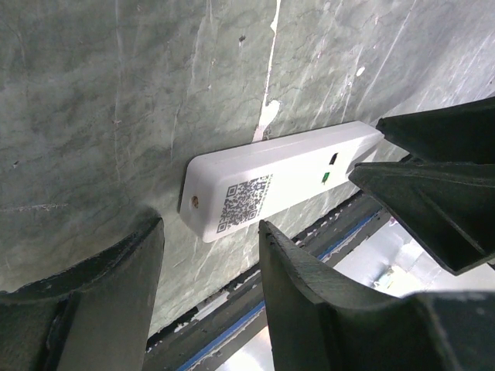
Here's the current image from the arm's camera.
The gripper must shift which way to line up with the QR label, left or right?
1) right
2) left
1) right
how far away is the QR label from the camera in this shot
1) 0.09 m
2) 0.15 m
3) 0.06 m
2) 0.15 m
